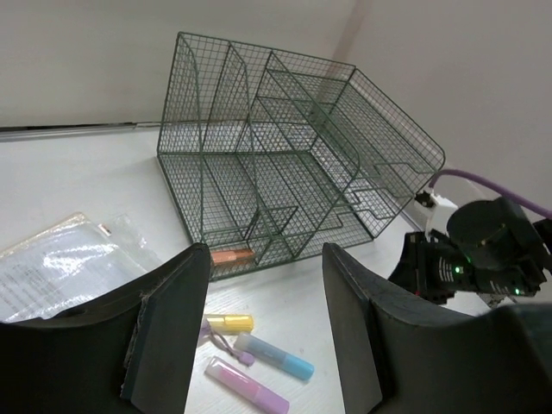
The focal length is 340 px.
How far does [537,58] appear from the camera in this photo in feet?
2.10

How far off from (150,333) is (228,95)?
79.4 cm

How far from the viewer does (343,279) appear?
100mm

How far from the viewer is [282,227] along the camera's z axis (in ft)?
2.10

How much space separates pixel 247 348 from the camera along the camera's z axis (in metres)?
0.47

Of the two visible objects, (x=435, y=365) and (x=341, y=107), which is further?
(x=341, y=107)

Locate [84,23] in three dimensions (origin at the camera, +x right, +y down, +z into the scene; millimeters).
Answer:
(-312, -303, 538)

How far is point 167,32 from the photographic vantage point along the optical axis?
62.9 cm

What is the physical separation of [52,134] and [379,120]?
742 millimetres

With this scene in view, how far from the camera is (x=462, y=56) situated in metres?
0.73

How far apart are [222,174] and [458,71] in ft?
1.88

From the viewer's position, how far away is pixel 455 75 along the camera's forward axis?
75.4cm

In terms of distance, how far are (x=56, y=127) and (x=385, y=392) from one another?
0.74m

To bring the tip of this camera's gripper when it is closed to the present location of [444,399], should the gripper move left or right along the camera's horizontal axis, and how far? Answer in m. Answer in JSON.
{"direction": "right", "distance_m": 0.030}

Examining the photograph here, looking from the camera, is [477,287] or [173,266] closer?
[173,266]

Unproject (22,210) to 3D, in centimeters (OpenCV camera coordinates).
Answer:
(-37.4, -0.2, 48.9)

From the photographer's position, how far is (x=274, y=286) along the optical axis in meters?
0.57

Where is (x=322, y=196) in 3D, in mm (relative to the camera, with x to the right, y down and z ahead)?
(102, -36, 785)

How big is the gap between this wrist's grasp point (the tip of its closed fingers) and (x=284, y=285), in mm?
444

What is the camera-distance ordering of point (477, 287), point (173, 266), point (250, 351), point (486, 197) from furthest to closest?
1. point (486, 197)
2. point (250, 351)
3. point (477, 287)
4. point (173, 266)

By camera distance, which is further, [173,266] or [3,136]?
[3,136]

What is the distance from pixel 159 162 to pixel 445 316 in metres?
0.66

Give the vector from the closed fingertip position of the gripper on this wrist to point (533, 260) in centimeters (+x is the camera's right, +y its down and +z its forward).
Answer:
(27.0, 3.4, 19.6)

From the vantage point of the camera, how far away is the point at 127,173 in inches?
24.07

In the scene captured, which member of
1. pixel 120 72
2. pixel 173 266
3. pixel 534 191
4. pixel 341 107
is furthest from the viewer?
pixel 341 107

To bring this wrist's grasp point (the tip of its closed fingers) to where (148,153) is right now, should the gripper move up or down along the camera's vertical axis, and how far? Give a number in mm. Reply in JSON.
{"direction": "up", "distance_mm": 133}

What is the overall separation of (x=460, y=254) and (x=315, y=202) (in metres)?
0.39
